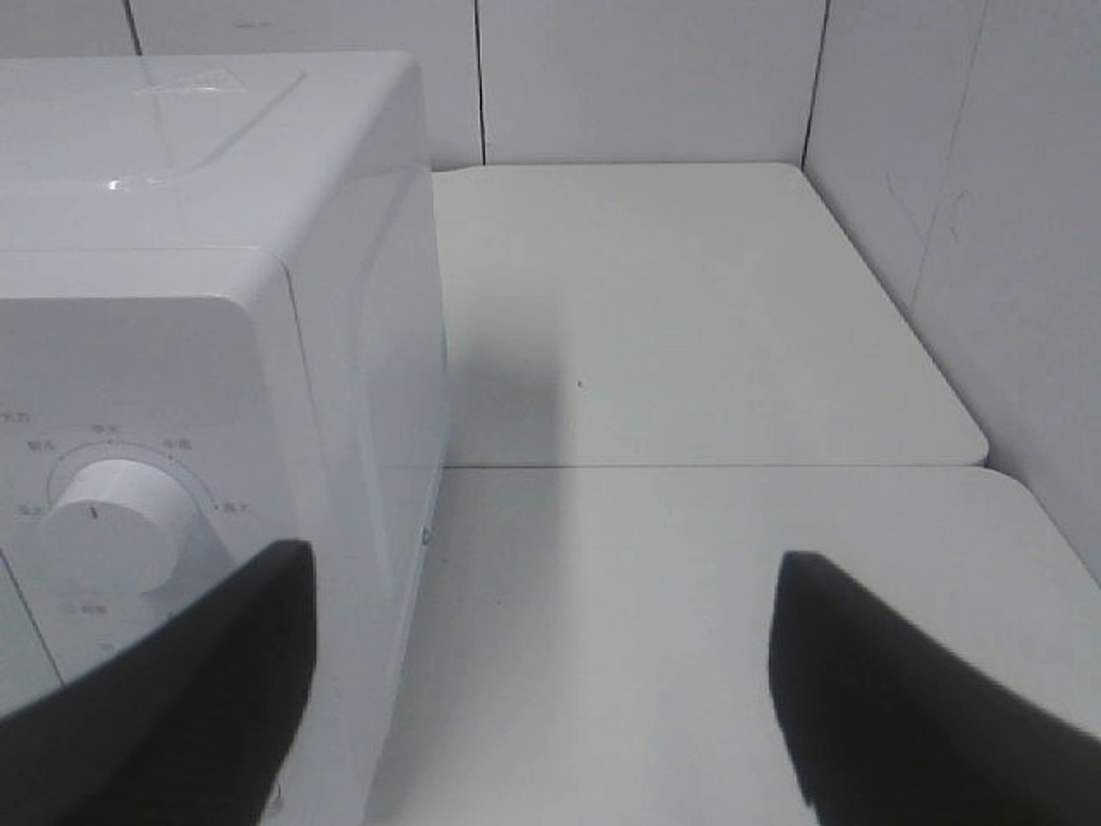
1. What's the grasp width for the larger white knob?
(A) 6.7 cm (B) 1.8 cm (C) 3.5 cm (D) 0.9 cm
C
2. Distance of the larger white knob from the lens?
(A) 23.5 cm (B) 47.8 cm (C) 11.5 cm (D) 5.7 cm
A
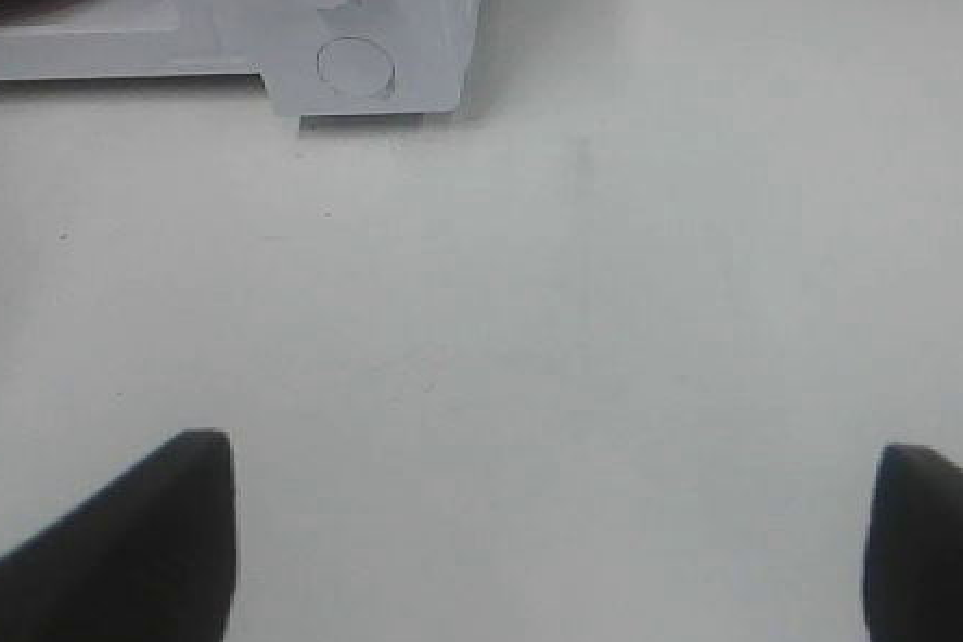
3. What's the grasp width for the button at pixel <354, 66>?
(A) 3.4 cm (B) 1.8 cm (C) 0.9 cm
A
4. Distance of the button at pixel <354, 66> from the lens?
(A) 69.9 cm (B) 49.9 cm
B
